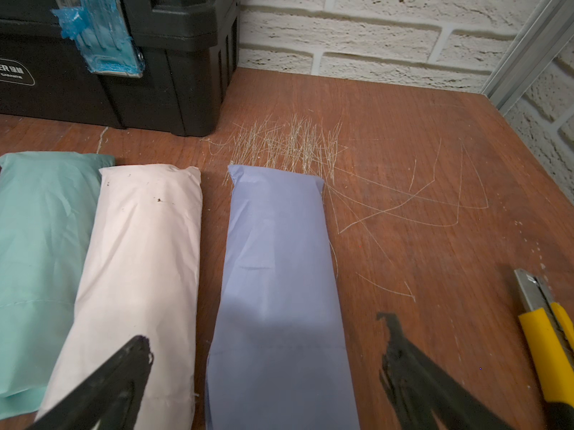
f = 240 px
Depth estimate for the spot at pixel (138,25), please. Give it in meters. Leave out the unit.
0.181
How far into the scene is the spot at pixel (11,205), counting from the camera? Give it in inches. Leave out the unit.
6.0
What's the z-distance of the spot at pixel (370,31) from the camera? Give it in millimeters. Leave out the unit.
374
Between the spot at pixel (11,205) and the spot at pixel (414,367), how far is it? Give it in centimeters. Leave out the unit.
24.6
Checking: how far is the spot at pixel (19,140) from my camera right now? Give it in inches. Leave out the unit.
9.1
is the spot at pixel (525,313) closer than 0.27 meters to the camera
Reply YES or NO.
YES
